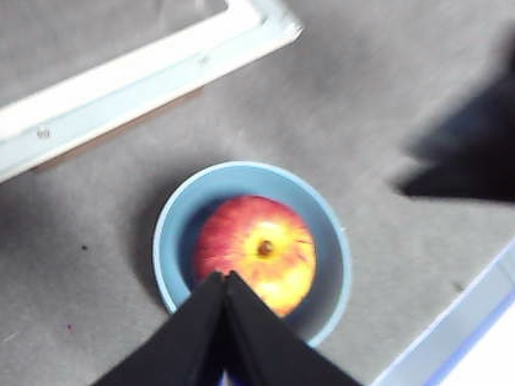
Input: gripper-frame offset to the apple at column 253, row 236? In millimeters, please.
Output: In the end effector's own frame, reaching the apple at column 253, row 236 takes a move of 17 millimetres to the right, 74 millimetres down and 183 millimetres forward.
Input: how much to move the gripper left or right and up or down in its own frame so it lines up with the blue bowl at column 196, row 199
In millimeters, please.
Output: You'd move 19 millimetres to the left and 69 millimetres down.
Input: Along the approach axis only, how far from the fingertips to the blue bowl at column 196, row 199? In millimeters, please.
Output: Looks like 226 millimetres.
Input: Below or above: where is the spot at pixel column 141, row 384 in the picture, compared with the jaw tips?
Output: In the picture, the spot at pixel column 141, row 384 is below the jaw tips.
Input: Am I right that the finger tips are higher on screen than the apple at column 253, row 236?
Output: No.
